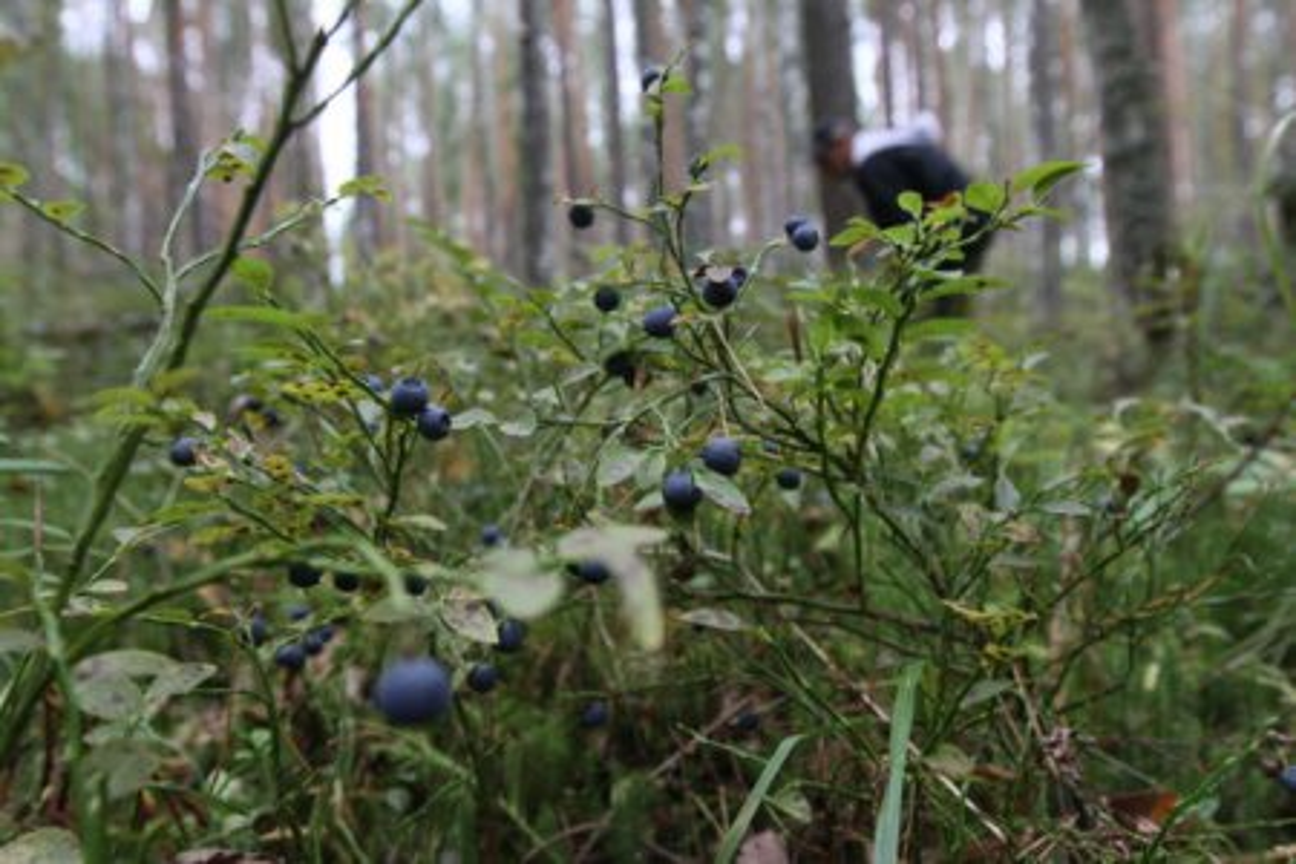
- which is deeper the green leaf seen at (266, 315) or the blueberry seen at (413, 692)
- The green leaf.
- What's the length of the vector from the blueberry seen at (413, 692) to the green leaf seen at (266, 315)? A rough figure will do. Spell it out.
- Eight centimetres.
